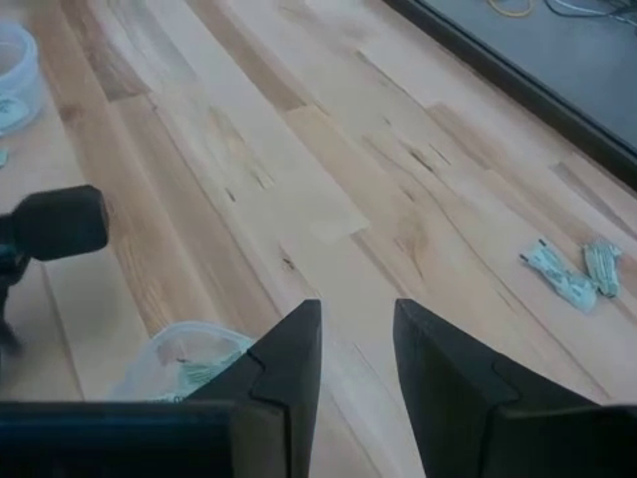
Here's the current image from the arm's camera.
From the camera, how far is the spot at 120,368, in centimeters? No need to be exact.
It's roughly 26 centimeters from the lens.
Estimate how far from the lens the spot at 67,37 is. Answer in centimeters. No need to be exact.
Roughly 46 centimeters.
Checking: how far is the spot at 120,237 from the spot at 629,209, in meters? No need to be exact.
Best guess: 0.41 meters.
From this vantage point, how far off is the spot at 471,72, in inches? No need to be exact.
I'd say 18 inches.
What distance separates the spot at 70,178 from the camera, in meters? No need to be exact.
0.34 meters, roughly.
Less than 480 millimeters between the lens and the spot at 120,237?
Yes.
